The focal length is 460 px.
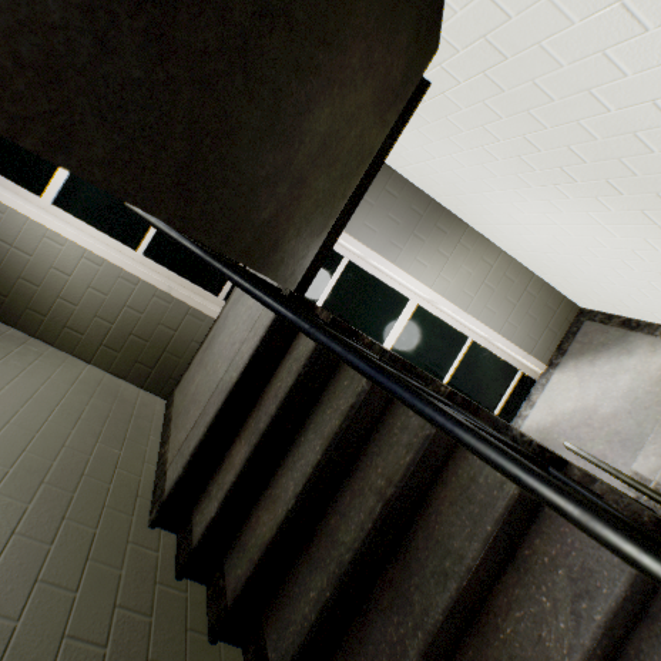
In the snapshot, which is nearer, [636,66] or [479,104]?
[636,66]

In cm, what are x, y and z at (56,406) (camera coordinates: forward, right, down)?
(304, -186, 51)

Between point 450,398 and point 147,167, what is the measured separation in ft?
4.54

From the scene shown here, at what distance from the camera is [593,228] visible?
11.1 ft

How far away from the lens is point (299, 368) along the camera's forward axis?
7.47 feet

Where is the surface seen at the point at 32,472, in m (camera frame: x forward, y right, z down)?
(2.36, -1.55, 0.73)

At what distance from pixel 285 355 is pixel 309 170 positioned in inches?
45.5

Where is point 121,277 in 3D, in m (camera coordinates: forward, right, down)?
(3.87, -1.83, -0.48)

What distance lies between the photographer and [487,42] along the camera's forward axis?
2.10 meters

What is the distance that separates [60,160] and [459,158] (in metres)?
3.23

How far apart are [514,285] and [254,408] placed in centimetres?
360

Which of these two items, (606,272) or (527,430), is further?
(527,430)

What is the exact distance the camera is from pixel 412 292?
4896mm

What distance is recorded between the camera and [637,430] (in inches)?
168

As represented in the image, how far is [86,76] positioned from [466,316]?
4.65 meters

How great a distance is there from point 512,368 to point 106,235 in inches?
181

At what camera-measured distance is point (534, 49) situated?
1999 millimetres

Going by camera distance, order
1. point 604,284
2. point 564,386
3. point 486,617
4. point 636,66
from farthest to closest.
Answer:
point 564,386, point 604,284, point 636,66, point 486,617

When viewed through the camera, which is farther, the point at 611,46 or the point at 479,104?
the point at 479,104

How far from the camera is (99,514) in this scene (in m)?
2.38

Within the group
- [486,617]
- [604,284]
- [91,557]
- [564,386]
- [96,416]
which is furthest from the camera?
[564,386]

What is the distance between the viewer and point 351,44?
1411 millimetres

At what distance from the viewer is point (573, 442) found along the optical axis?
4715mm
